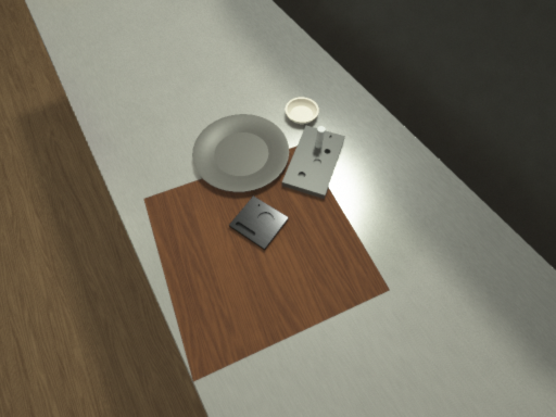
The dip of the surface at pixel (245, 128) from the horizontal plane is 16°.
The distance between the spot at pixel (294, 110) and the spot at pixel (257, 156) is 6.3 inches.
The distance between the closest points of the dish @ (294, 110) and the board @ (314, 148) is 0.3 inches.
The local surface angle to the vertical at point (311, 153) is 89°.
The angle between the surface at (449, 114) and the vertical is 0°.
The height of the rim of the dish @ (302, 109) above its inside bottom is 0.6 inches.
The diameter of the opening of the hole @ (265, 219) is 1.3 inches.
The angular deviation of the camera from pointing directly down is 28°.
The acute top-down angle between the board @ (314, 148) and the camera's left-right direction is 70°.
